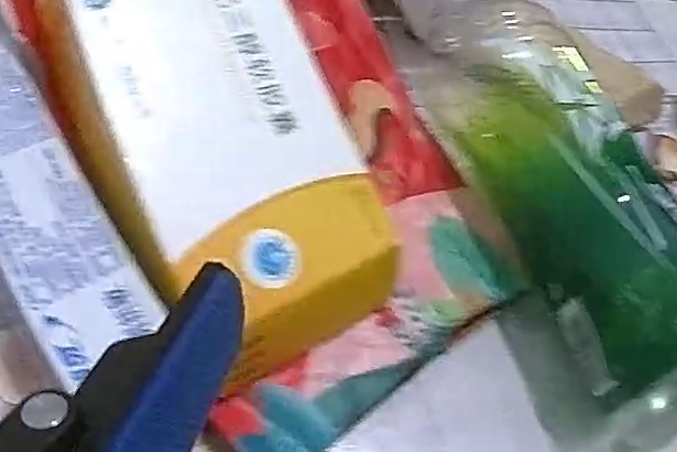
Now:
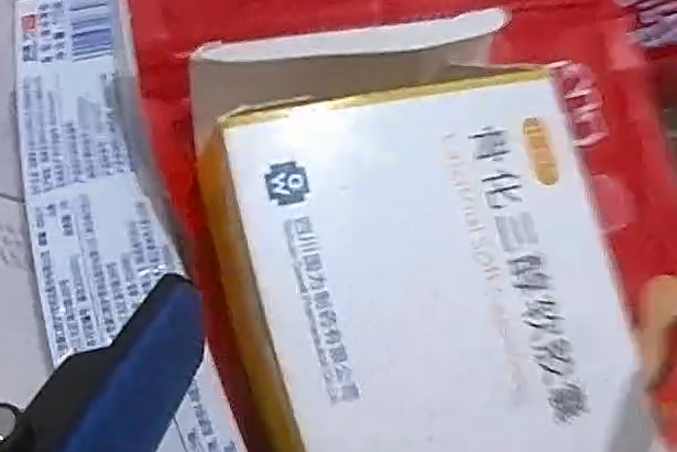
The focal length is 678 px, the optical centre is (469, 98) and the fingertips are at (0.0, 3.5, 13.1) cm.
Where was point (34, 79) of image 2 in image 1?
out of view
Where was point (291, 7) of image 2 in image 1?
out of view
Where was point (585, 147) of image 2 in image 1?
out of view
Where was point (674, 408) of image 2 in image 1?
[392, 174]
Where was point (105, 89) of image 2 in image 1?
out of view
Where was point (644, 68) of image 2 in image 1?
out of view
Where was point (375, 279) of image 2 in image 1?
[154, 48]
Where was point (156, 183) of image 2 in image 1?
[13, 35]
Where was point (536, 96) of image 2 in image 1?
out of view
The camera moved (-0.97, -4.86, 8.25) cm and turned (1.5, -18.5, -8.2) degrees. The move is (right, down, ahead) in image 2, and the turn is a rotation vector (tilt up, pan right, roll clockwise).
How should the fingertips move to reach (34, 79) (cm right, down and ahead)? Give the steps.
Match in image 1: out of view, so can't triangulate
Depth by eye: about 14.7 cm
Right of the camera: about -11.1 cm
Down from the camera: about -0.5 cm
Offset = (right, down, depth) - fingertips = (-11.1, -0.5, 14.7) - (0.0, 3.5, 13.1) = (-11.1, -4.0, 1.6) cm
Between the fingers? no
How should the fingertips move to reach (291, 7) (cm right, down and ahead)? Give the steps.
Match in image 1: out of view, so can't triangulate
Depth by eye: about 14.1 cm
Right of the camera = (x - centre x) * depth / focal length = (291 - 469) * 14.1 / 678 = -3.7 cm
Down from the camera = (y - centre y) * depth / focal length = (7 - 98) * 14.1 / 678 = -1.9 cm
Offset = (right, down, depth) - fingertips = (-3.7, -1.9, 14.1) - (0.0, 3.5, 13.1) = (-3.7, -5.4, 1.0) cm
Between the fingers? no
